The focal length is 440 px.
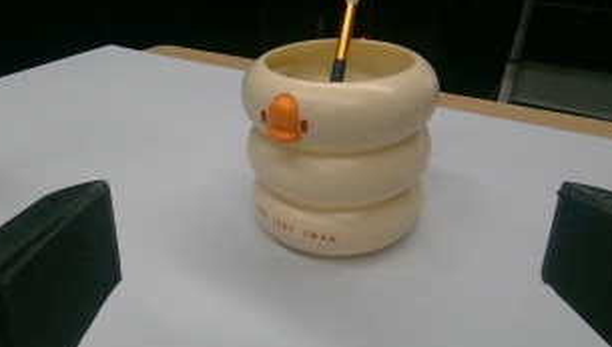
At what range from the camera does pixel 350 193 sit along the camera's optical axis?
8.39 inches

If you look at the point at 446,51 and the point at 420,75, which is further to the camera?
the point at 446,51

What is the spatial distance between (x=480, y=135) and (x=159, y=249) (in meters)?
0.276

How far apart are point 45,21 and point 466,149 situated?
128.3 cm

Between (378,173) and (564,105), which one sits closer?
(378,173)

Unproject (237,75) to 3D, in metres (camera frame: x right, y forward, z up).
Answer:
(-0.083, 0.527, 0.118)

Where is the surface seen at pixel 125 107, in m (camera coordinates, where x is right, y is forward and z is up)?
(-0.186, 0.445, 0.068)

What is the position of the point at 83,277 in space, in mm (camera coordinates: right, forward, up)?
(-38, 73, -18)

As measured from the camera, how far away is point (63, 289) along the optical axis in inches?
2.66

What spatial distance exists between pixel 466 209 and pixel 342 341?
13.5 cm

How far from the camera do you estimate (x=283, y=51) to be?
250 mm

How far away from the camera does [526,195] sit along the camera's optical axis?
11.68 inches

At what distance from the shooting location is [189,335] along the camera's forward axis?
20.0 centimetres

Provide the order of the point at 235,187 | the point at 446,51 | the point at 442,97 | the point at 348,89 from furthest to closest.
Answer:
the point at 446,51 > the point at 442,97 > the point at 235,187 > the point at 348,89

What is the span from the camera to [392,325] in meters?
0.204

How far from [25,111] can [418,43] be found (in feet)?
5.036

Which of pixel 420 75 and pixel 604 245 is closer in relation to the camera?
pixel 604 245

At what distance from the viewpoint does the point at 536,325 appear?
0.204 meters

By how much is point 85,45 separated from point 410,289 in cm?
142.9

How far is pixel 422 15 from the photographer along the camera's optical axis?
1.669 meters

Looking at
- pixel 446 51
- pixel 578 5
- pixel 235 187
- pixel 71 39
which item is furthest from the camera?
pixel 446 51

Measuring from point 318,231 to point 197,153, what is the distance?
169 millimetres

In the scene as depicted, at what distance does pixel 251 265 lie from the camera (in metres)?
0.241
